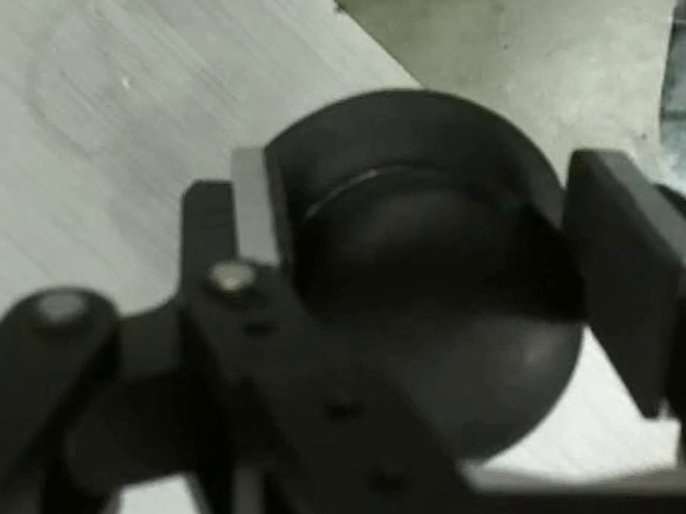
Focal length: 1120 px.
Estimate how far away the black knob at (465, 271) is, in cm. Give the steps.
Physical span ≈ 5.3 cm
Edges: (306, 117), (571, 375)
Apparent span = √((571 - 306)² + (375 - 117)²) = 370 px
Distance = focal length · physical span / apparent span = 1120 · 5.3 / 370 = 16.0 cm
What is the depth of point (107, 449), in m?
0.12
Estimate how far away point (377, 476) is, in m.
0.09
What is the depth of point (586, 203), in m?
0.16
